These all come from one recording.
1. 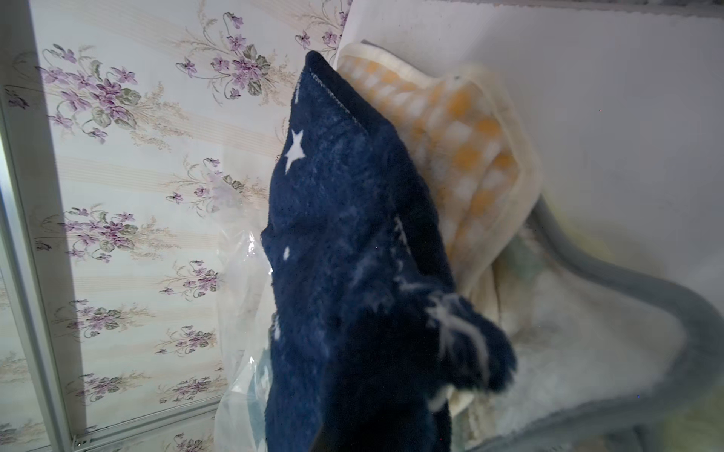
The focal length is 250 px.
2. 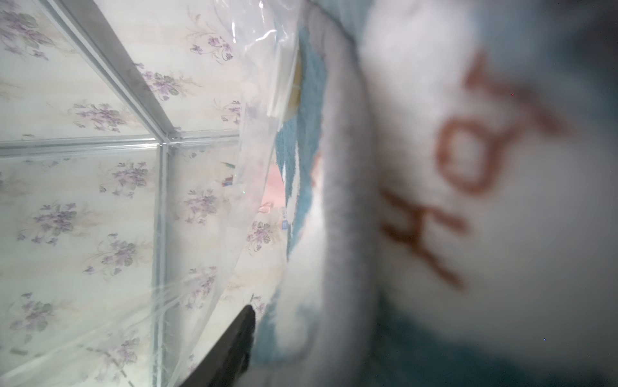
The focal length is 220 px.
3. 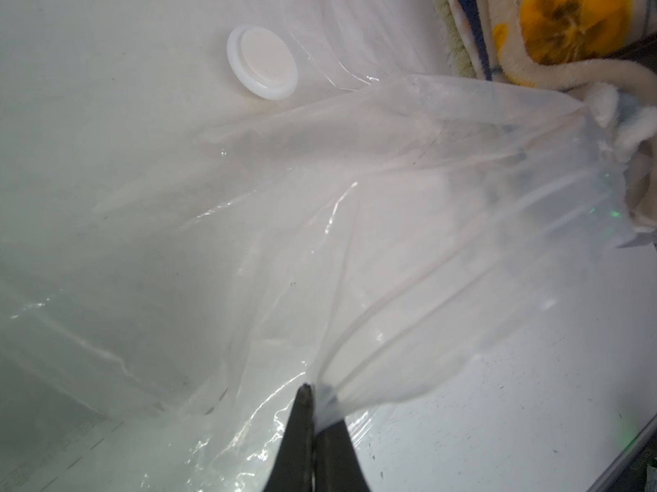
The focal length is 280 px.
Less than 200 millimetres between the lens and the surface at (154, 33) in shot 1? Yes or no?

no

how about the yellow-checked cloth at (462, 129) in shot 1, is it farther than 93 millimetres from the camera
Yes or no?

yes

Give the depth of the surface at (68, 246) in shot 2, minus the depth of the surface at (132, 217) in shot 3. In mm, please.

441 millimetres

